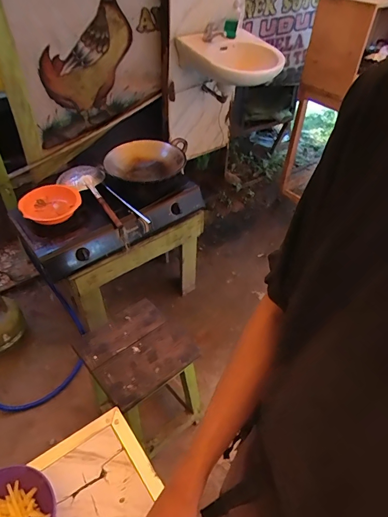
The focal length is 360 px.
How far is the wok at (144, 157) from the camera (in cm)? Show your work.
Edges: (102, 164), (186, 161)
True size ≈ 36.4 cm
Apparent size = √((186 - 102)² + (164 - 161)²) = 84 px
Depth = focal length · true size / apparent size = 360 · 36.4 / 84 = 156.0 cm
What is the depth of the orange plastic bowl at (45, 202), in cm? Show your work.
Edges: (17, 207), (81, 201)
True size ≈ 23.9 cm
Apparent size = √((81 - 17)² + (207 - 201)²) = 64 px
Depth = focal length · true size / apparent size = 360 · 23.9 / 64 = 134.4 cm
